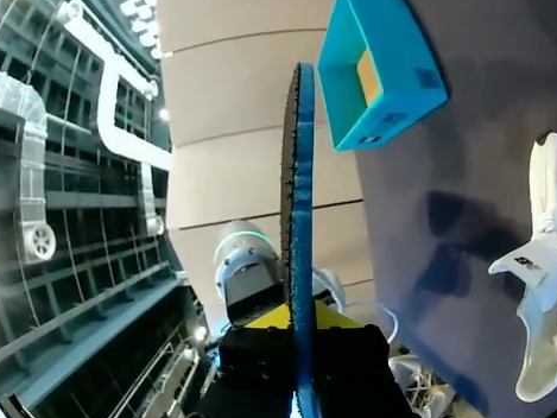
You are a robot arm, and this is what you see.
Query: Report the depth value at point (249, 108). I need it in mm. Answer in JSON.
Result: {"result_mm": 1803}
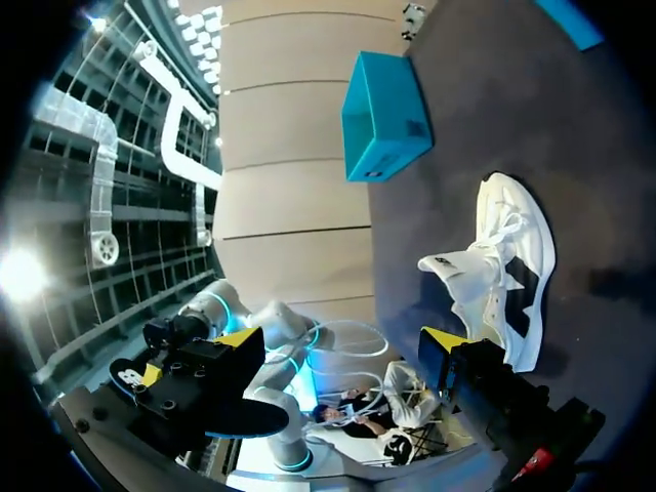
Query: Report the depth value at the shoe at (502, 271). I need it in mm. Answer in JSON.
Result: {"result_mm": 185}
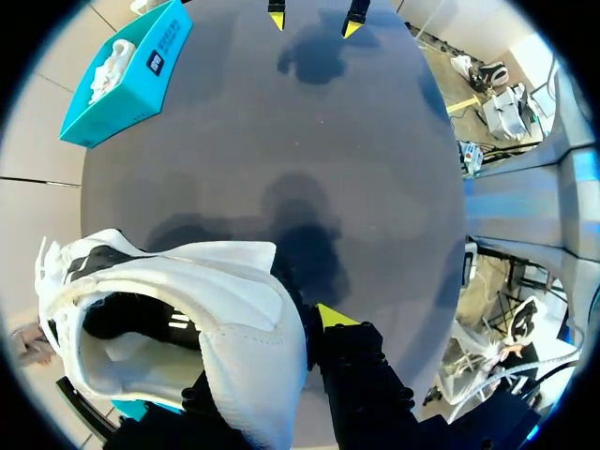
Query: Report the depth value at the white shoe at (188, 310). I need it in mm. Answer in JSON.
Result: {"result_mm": 58}
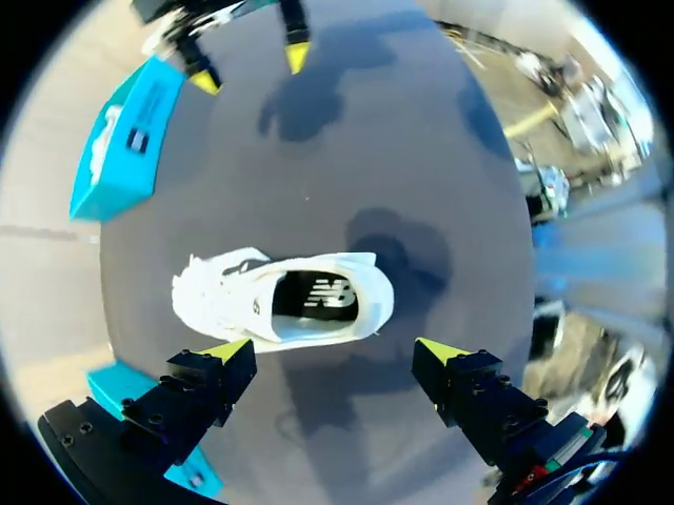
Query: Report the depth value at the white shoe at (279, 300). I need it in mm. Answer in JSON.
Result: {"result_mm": 237}
